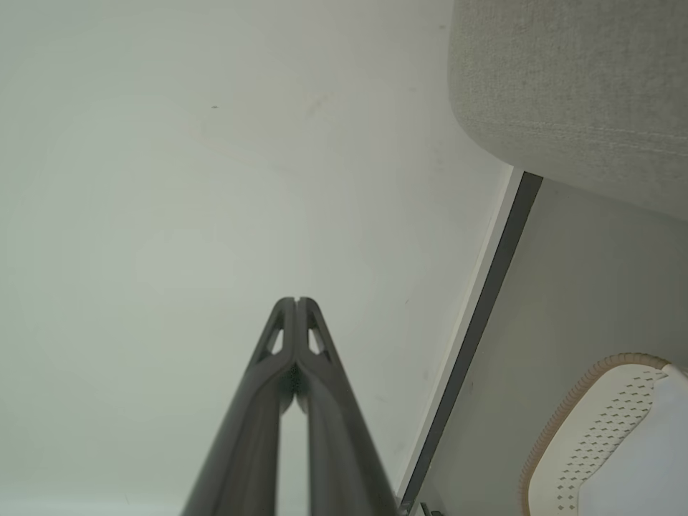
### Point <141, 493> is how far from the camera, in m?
0.839 meters

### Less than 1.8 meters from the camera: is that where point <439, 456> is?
yes

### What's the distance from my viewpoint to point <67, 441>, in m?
0.740 meters

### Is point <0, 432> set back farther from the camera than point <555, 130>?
yes

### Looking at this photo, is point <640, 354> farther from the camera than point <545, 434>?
no

